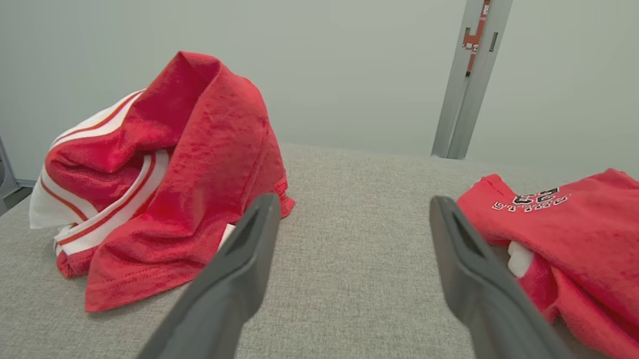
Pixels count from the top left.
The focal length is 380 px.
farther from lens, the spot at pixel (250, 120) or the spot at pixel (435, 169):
spot at pixel (435, 169)
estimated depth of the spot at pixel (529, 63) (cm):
68.6
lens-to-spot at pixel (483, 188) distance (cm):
34.8
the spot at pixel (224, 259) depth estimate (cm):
8.5
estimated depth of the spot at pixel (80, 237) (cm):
25.1
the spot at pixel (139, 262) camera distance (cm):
24.8
